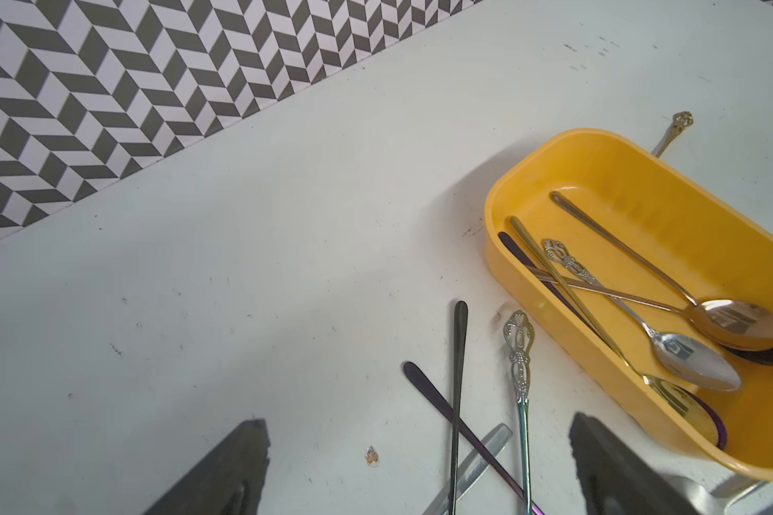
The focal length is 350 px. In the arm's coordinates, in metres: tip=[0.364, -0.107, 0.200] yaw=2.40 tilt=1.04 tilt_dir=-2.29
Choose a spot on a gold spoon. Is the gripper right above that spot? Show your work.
Gold spoon: at (707, 423)
Going straight down, the gripper lands at: (412, 453)
Offset right in the image ≈ 0.209 m
Offset up in the image ≈ 0.016 m
Image right, in the arm's axes = (cos(yaw), sin(yaw)) = (cos(2.40), sin(2.40)) = (-0.737, 0.675)
Image up, in the arm's axes = (-sin(yaw), cos(yaw)) = (-0.675, -0.737)
Move = offset right × image right + offset up × image up = 0.209 × (-0.737, 0.675) + 0.016 × (-0.675, -0.737) = (-0.165, 0.129) m
Goal = tip + move = (0.364, -0.107) + (-0.165, 0.129) = (0.199, 0.022) m
Length of the move = √((-0.165)² + 0.129²) = 0.209 m
Lined up (within 0.02 m)? 0.209 ≥ 0.02, so no
